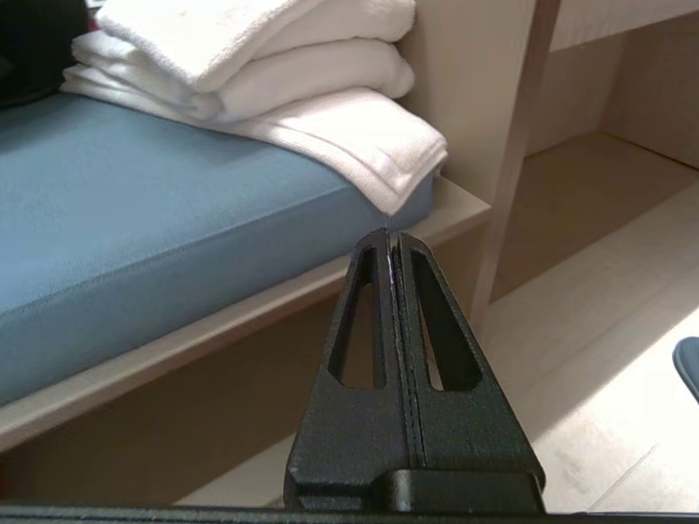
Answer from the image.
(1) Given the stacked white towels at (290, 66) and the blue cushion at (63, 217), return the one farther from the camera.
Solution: the stacked white towels
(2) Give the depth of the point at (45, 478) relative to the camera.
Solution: 0.666m
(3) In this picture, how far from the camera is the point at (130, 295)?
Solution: 0.371m
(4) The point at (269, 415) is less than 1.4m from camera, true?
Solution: yes
